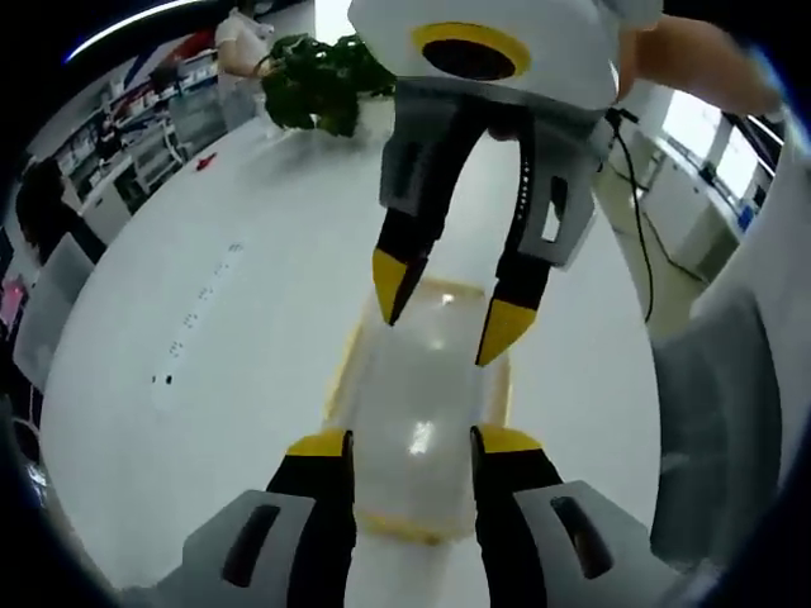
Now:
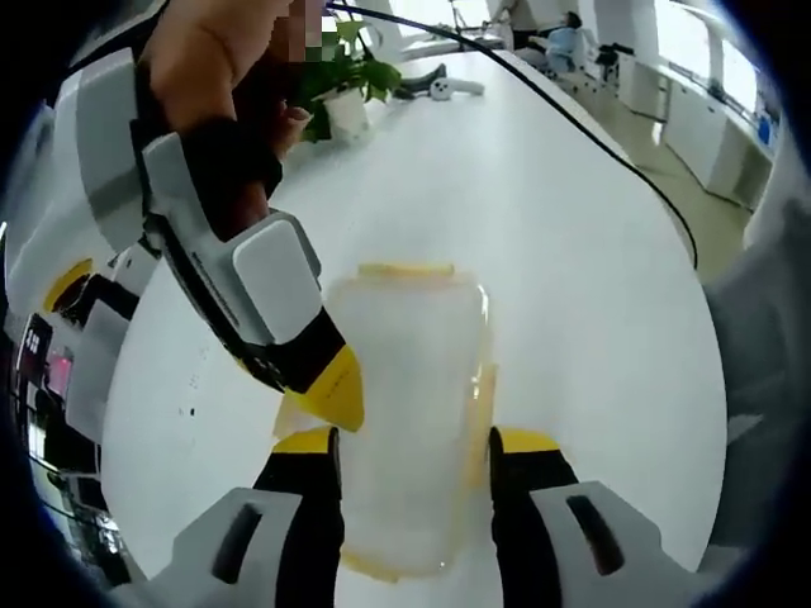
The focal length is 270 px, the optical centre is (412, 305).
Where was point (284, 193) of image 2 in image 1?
[294, 176]
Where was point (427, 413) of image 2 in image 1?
[437, 405]
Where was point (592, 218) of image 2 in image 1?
[576, 269]
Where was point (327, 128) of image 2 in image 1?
[352, 126]
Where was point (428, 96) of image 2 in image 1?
hidden
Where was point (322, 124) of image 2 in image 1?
[348, 120]
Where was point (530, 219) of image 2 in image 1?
hidden
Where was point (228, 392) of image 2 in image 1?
[220, 365]
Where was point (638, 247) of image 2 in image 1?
[608, 299]
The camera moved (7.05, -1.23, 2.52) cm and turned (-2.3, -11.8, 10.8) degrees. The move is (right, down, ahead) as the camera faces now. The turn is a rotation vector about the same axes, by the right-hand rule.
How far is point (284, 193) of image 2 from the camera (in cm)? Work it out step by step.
In image 1: (294, 176)
Lens distortion: too large to triangulate
Depth ≈ 44.7 cm
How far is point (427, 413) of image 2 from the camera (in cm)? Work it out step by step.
In image 1: (437, 405)
Lens distortion: small
Corrected for the turn = (437, 405) rotated by (2.3, 11.8, -10.8) degrees = (512, 385)
Parallax in x = 512 − 427 = 85 px
Pixels from centre = 512 − 412 = 100 px
Depth = (focal length × move right − pixels from centre × move ahead) ÷ parallax = (270 × 7.05 − 100 × 2.52) ÷ 85 = (1903.5 − 252) ÷ 85 = 1651.5 ÷ 85 = 19.4 cm
